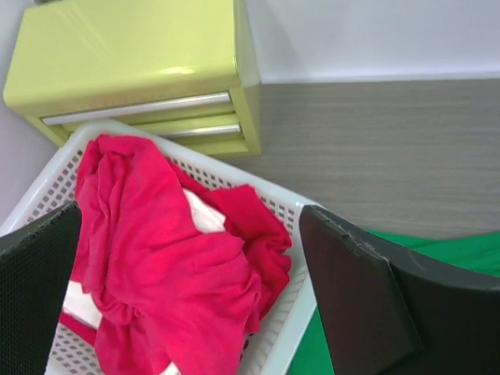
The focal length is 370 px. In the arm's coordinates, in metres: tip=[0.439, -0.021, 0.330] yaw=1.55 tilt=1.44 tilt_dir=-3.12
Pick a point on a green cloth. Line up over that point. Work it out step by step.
Green cloth: at (476, 254)
Going straight down, the gripper lands at: (267, 319)
Offset right in the picture ≈ 0.219 m
Offset up in the picture ≈ 0.057 m
Picture right, in the arm's axes = (cos(yaw), sin(yaw)) = (cos(1.55), sin(1.55)) = (0.021, 1.000)
Picture up, in the arm's axes = (-sin(yaw), cos(yaw)) = (-1.000, 0.021)
Move = offset right × picture right + offset up × picture up = 0.219 × (0.021, 1.000) + 0.057 × (-1.000, 0.021) = (-0.052, 0.220) m
Goal = tip + move = (0.439, -0.021) + (-0.052, 0.220) = (0.387, 0.199) m
Distance to move = √((-0.052)² + 0.220²) = 0.226 m
Lined up to begin with (within 0.02 m)? 0.226 ≥ 0.02, so no
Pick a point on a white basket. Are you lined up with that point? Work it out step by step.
White basket: at (72, 370)
Going straight down, the gripper lands at: (267, 319)
Offset right in the picture ≈ -0.189 m
Offset up in the picture ≈ -0.044 m
Picture right, in the arm's axes = (cos(yaw), sin(yaw)) = (cos(1.55), sin(1.55)) = (0.021, 1.000)
Picture up, in the arm's axes = (-sin(yaw), cos(yaw)) = (-1.000, 0.021)
Move = offset right × picture right + offset up × picture up = -0.189 × (0.021, 1.000) + (-0.044) × (-1.000, 0.021) = (0.040, -0.190) m
Goal = tip + move = (0.439, -0.021) + (0.040, -0.190) = (0.479, -0.211) m
Distance to move = √(0.040² + (-0.190)²) = 0.194 m
Lined up (within 0.02 m)? 0.194 ≥ 0.02, so no
